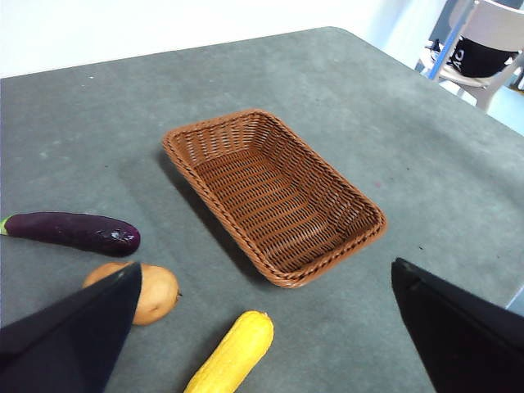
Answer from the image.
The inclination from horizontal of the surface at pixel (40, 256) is 0 deg.
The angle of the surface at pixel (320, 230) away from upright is 86 deg.
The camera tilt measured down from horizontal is 44 deg.
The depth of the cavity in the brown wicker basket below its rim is 5.7cm.
